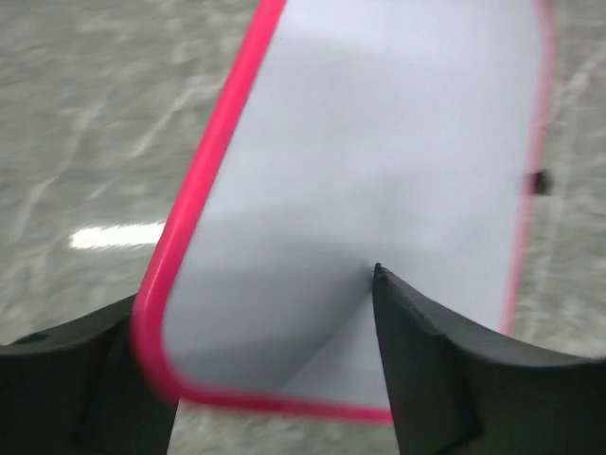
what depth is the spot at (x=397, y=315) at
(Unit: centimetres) 10.9 cm
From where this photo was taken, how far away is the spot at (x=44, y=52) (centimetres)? 27.8 cm
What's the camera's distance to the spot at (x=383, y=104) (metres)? 0.169 m
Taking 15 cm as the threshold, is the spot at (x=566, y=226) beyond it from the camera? yep
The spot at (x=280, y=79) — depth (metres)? 0.135 m
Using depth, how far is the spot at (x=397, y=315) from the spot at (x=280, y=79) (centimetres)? 9.1 cm
